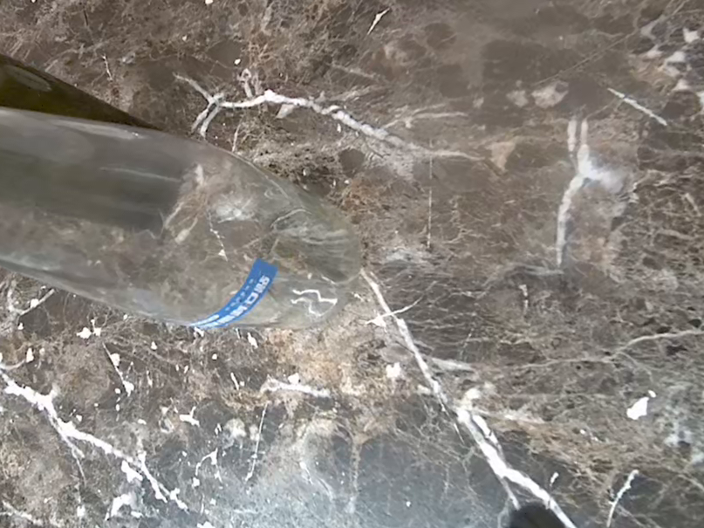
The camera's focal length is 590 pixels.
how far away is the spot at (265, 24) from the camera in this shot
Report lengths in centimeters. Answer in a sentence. It's 38.9 cm away.
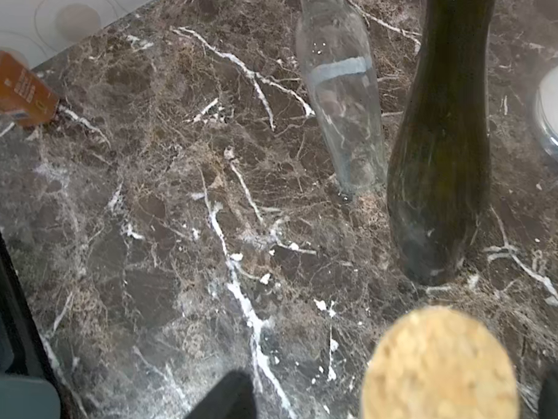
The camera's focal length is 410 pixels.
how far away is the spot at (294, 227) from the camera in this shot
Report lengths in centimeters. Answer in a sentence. It's 45.0 cm away.
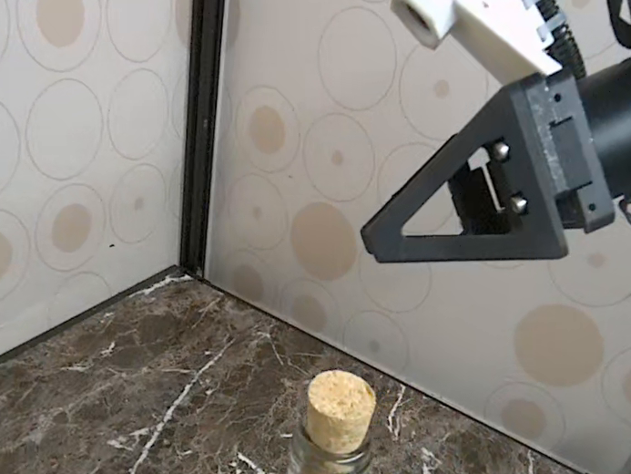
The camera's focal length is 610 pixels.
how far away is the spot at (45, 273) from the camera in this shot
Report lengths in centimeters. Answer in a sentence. It's 74.9 cm away.
